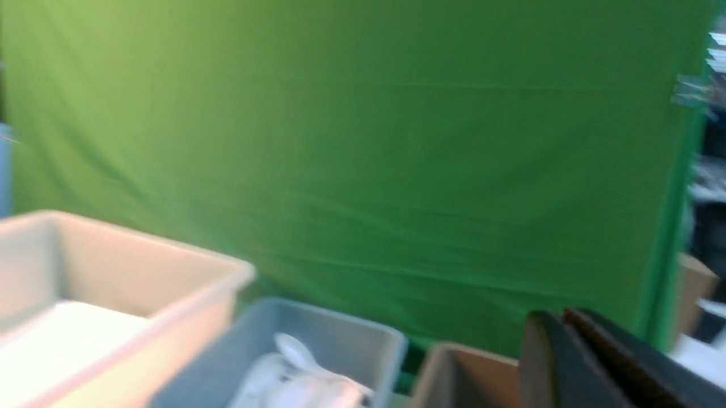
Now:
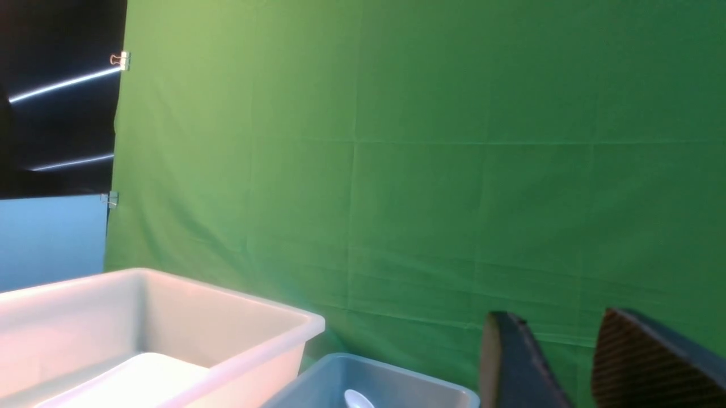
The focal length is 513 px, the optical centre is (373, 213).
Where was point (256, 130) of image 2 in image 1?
[167, 62]
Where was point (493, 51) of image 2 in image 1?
out of view
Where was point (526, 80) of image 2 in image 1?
[457, 19]
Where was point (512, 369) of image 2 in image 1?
on the gripper
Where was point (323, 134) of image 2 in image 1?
[243, 70]
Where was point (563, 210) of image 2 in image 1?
[489, 158]
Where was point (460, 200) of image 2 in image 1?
[389, 145]
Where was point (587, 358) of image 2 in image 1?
[506, 299]
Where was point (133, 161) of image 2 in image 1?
[30, 93]
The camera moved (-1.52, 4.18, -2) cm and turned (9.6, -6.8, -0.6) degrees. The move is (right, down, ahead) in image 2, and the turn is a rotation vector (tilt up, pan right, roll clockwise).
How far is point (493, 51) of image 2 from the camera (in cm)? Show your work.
Match in image 1: out of view, so can't triangulate
Depth ~ 64.5 cm
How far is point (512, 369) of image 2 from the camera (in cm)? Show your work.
Match in image 1: it moves with the camera, so can't triangulate
Depth ~ 8.6 cm
